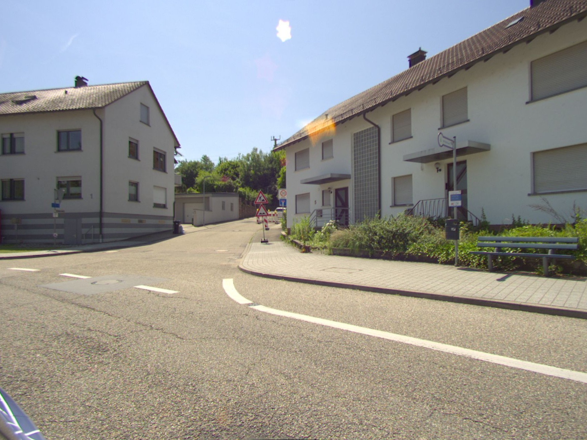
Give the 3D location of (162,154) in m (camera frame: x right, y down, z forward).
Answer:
(-10.10, -4.92, 28.22)

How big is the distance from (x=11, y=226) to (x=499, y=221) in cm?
2607

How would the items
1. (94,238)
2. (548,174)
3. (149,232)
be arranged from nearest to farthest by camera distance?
(548,174) → (94,238) → (149,232)

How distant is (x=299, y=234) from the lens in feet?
57.3

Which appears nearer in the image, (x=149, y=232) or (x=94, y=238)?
(x=94, y=238)

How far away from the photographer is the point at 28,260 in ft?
49.6

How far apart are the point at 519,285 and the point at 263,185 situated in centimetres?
7180

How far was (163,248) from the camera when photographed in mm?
19634

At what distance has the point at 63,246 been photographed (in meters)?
21.6

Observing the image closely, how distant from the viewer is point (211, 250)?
61.1ft

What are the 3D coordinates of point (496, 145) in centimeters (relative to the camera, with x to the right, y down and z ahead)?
(673, -241, 1215)

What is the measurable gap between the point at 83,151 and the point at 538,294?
2320 cm

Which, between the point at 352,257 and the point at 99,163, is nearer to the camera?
the point at 352,257

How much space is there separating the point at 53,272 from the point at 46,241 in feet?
42.0

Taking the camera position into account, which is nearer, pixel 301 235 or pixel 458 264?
pixel 458 264

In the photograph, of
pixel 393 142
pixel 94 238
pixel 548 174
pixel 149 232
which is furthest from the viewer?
pixel 149 232

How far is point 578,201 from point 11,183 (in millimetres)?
28315

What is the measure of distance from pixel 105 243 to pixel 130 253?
5063 millimetres

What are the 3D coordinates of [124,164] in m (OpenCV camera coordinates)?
(-10.73, -3.46, 23.27)

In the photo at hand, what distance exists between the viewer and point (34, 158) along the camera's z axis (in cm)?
2220

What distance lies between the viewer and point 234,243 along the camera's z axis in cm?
2235

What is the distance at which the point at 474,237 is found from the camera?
34.9ft

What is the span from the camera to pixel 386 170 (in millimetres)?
16665
